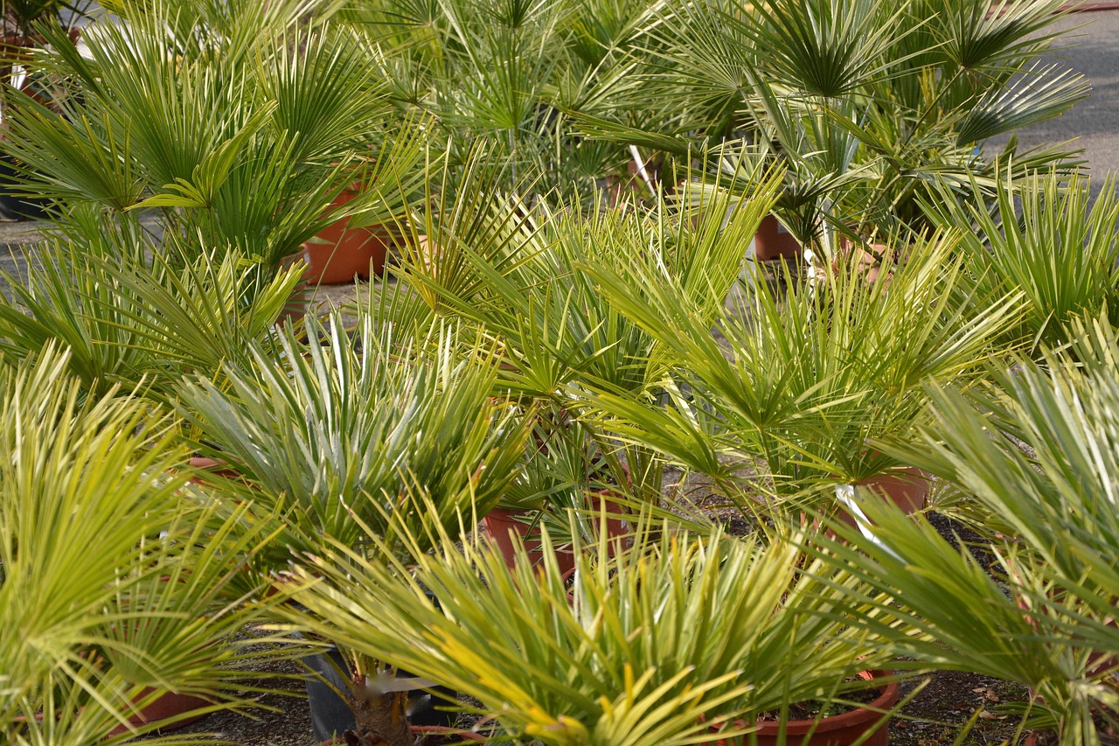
Give the true size of the black plastic pot at (339, 708) along its longest axis. (in meters)
0.28 metres

Give the true size of the potted palm plant at (806, 372) along its longest axis. (in meters)
0.69 metres

What's the distance from my viewpoint to the black plastic pot at (339, 708) (meters)?
3.19 metres

Is it the green palm frond at (1024, 102) or the potted palm plant at (806, 372) that's farther from the camera?
the green palm frond

